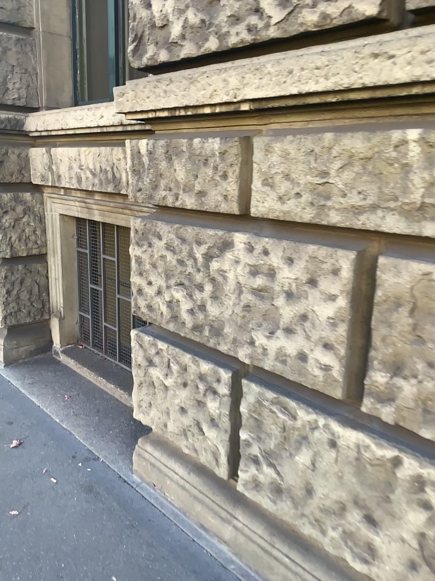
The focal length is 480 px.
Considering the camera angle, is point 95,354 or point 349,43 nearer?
point 349,43

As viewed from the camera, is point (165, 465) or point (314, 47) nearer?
point (314, 47)

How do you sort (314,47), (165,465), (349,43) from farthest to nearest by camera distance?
(165,465), (314,47), (349,43)

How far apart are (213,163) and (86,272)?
207 cm

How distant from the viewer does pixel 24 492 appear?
7.19ft

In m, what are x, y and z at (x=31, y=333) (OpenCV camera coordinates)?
(-1.39, 0.37, 3.62)

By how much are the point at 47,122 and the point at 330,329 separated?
2.42 metres

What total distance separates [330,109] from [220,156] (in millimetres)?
422

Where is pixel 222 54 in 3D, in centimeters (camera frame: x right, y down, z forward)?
(2, -76, 160)

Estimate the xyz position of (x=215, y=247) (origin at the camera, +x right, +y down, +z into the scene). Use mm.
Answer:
(-5, -130, 1702)

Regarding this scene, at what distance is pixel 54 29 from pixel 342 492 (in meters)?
3.34

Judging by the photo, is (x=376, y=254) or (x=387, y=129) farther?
(x=376, y=254)

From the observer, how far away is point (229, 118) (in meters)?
1.63

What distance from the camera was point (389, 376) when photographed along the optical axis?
1281mm

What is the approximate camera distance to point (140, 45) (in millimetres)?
1832

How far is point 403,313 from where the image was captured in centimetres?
122

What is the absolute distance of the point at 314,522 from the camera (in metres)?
1.56

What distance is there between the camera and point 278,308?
1.52 m

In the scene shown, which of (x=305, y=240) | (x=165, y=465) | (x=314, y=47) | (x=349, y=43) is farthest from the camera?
(x=165, y=465)

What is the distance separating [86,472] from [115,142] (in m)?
1.71

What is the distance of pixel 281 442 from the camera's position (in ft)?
5.29

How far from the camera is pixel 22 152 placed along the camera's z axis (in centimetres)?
330

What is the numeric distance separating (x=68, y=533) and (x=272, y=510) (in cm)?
87
